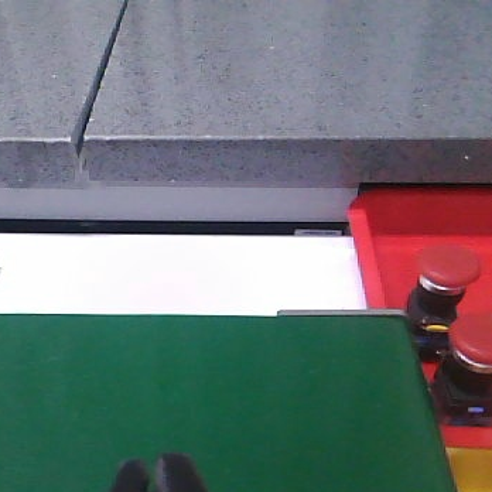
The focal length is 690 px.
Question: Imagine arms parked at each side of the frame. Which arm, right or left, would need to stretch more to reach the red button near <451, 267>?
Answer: Left.

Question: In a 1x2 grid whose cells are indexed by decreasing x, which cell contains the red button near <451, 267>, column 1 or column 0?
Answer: Column 0.

